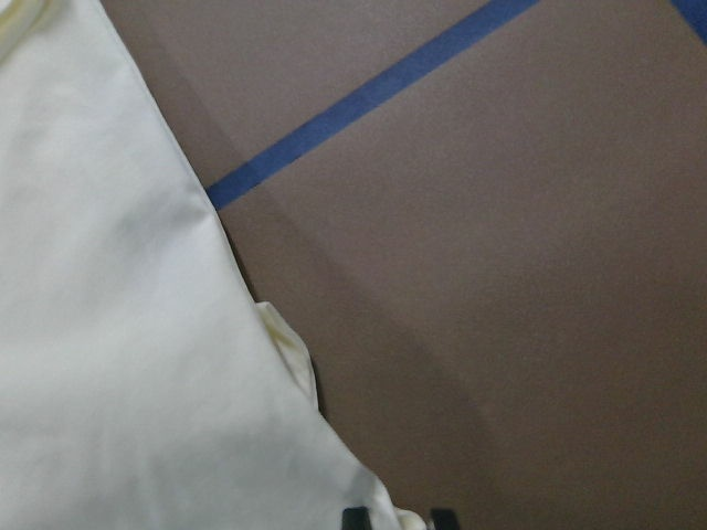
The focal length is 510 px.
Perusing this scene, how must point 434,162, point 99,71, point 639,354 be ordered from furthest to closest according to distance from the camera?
point 99,71 → point 434,162 → point 639,354

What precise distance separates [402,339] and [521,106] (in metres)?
0.09

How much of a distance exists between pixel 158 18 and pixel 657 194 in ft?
0.66

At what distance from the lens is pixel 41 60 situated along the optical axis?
0.21 meters

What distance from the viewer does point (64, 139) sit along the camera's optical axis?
20.7 centimetres

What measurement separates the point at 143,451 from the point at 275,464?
1.93 inches

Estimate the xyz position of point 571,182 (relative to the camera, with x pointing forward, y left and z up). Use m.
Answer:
(0.169, -0.072, 0.027)

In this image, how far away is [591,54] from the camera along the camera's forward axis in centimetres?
17.3

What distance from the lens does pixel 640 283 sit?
0.528 feet

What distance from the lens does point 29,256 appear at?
203 millimetres

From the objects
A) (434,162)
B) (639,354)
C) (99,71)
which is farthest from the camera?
(99,71)

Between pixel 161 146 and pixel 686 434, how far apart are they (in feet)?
0.67

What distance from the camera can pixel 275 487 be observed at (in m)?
0.17

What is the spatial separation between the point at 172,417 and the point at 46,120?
13.3 cm

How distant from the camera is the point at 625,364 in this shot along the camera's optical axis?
0.520ft

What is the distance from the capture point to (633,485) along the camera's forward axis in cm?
15.4

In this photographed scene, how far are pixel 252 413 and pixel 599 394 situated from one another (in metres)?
0.11

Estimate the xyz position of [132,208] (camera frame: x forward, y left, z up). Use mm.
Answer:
(195, 85, 21)

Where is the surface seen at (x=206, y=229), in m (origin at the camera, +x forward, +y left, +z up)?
(0.189, 0.055, 0.013)

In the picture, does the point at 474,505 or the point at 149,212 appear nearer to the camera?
the point at 474,505

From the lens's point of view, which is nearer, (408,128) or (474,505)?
(474,505)

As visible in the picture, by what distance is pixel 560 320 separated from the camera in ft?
0.54

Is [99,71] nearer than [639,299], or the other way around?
[639,299]
